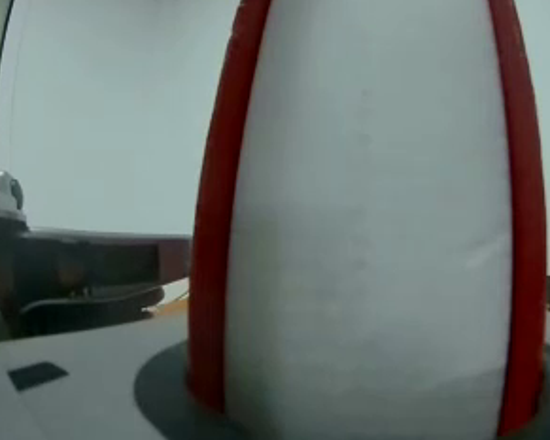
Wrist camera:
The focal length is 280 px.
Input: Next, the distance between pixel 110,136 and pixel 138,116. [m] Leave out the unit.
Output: 0.234
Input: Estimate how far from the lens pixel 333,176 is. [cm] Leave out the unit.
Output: 5.9
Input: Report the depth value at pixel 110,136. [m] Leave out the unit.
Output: 1.728
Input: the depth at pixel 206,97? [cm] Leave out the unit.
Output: 160.2
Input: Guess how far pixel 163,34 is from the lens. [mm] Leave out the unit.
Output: 1809
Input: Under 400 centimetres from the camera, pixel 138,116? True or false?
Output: True
